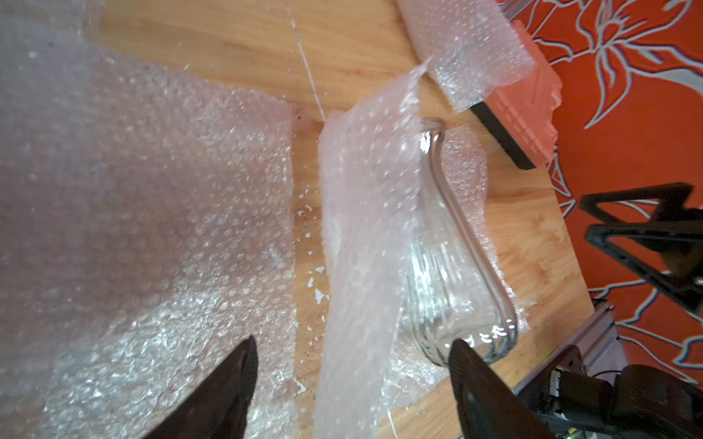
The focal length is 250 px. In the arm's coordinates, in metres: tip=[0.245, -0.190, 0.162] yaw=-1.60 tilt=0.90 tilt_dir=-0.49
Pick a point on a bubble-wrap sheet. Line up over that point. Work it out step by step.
Bubble-wrap sheet: at (147, 180)
Going straight down, the gripper lands at: (275, 321)
Gap right in the picture ≈ -0.107 m
Gap up in the picture ≈ 0.100 m
Picture right, in the arm's axes = (cos(yaw), sin(yaw)) = (cos(-1.60), sin(-1.60)) = (-0.029, -1.000)
Picture up, in the arm's axes = (-sin(yaw), cos(yaw)) = (1.000, -0.029)
Move = gap right × picture right + gap up × picture up = -0.107 × (-0.029, -1.000) + 0.100 × (1.000, -0.029) = (0.103, 0.104) m
Goal = tip + move = (0.245, -0.190) + (0.103, 0.104) = (0.348, -0.086) m
Distance to move = √(0.103² + 0.104²) = 0.146 m
Lined up to begin with (within 0.02 m)? 0.146 ≥ 0.02, so no
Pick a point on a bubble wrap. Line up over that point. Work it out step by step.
Bubble wrap: at (465, 38)
Going straight down, the gripper lands at: (275, 321)
Gap right in the picture ≈ 0.201 m
Gap up in the picture ≈ 0.330 m
Picture right, in the arm's axes = (cos(yaw), sin(yaw)) = (cos(-1.60), sin(-1.60)) = (-0.029, -1.000)
Picture up, in the arm's axes = (-sin(yaw), cos(yaw)) = (1.000, -0.029)
Move = gap right × picture right + gap up × picture up = 0.201 × (-0.029, -1.000) + 0.330 × (1.000, -0.029) = (0.324, -0.211) m
Goal = tip + move = (0.245, -0.190) + (0.324, -0.211) = (0.569, -0.401) m
Distance to move = √(0.324² + (-0.211)²) = 0.387 m
Lined up to begin with (within 0.02 m)? 0.387 ≥ 0.02, so no
